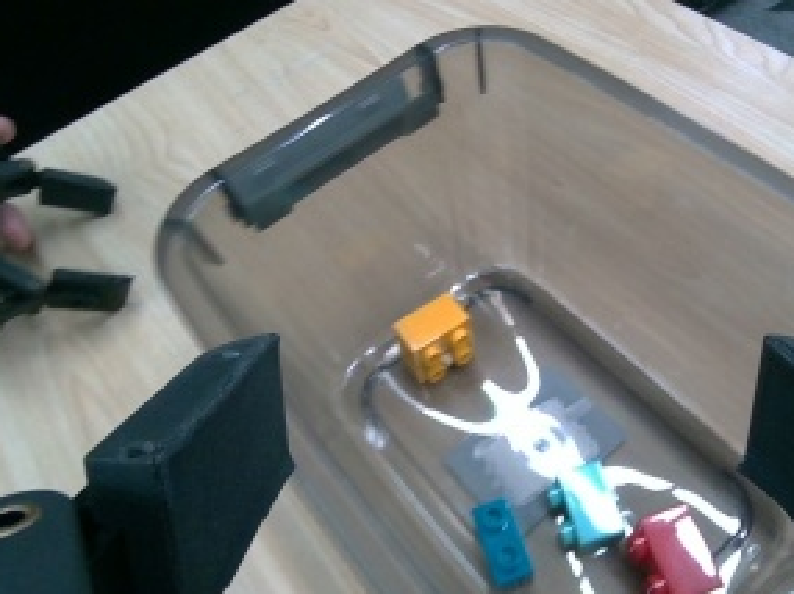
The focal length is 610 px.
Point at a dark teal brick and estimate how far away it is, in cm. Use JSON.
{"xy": [503, 539], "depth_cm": 23.8}
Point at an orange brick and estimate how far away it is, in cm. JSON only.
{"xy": [437, 337], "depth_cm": 27.4}
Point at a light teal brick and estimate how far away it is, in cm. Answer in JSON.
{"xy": [587, 506], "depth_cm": 24.5}
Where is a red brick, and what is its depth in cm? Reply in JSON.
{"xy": [670, 553], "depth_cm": 22.0}
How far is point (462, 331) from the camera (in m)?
0.279
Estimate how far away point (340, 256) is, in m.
0.268
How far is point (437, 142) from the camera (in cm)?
26.2
